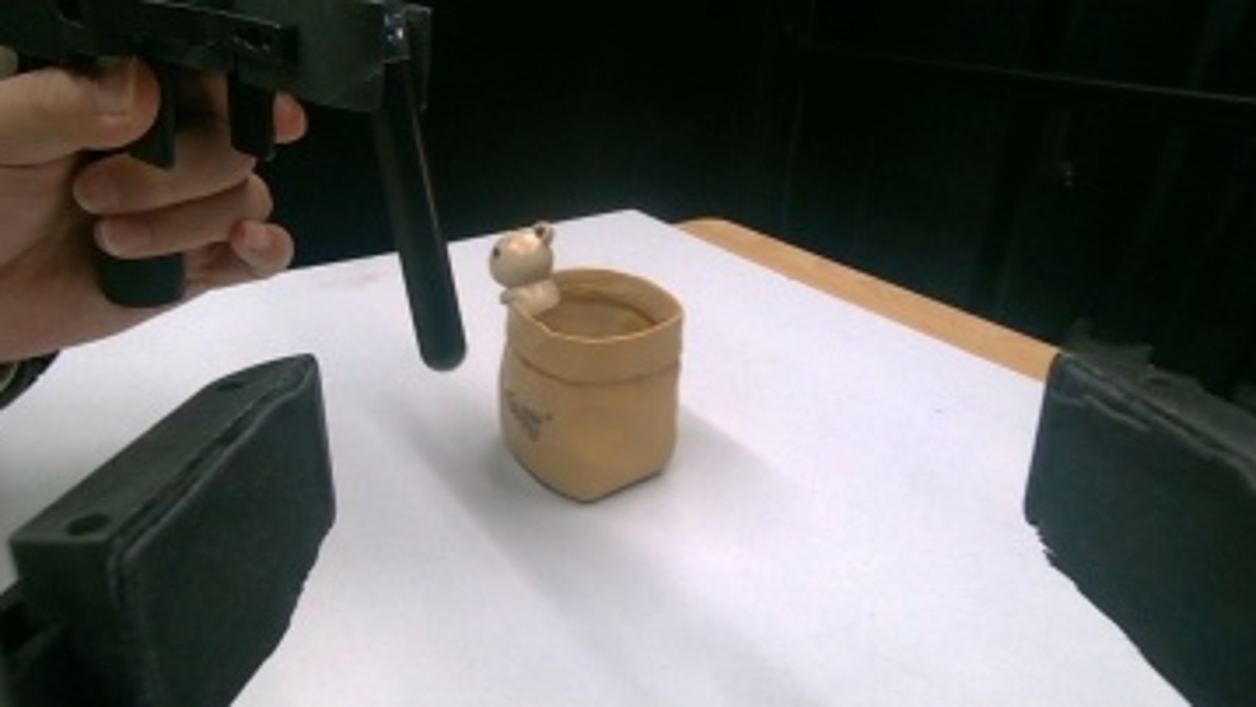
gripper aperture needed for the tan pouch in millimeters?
76 mm.

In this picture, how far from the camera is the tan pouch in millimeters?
296 mm.

